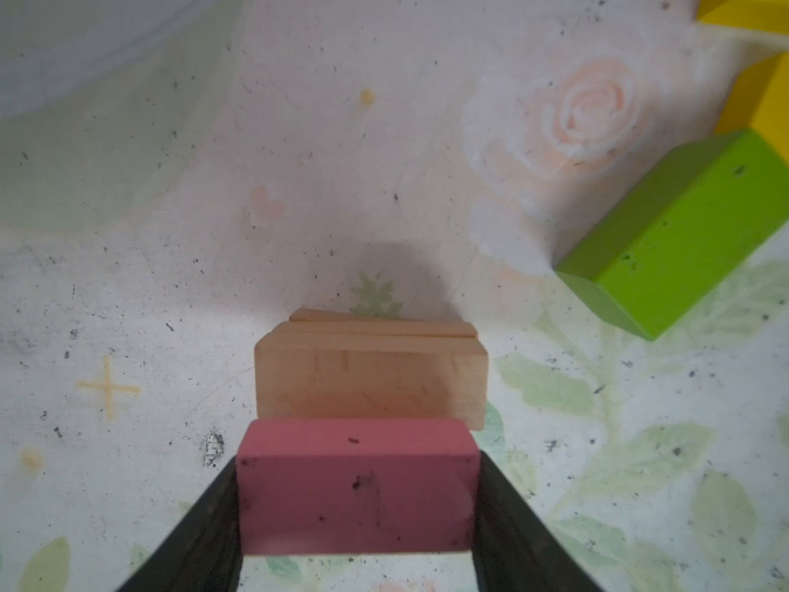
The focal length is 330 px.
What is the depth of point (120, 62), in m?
0.142
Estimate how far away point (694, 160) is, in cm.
11.0
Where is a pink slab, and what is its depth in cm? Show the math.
Position in the image: (346, 486)
Edges: (238, 487), (477, 483)
Apparent size = √((477 − 238)² + (487 − 483)²) = 239 px
True size ≈ 5.9 cm
Depth = focal length × true size / apparent size = 330 × 5.9 / 239 = 8.1 cm
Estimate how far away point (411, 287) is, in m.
0.145
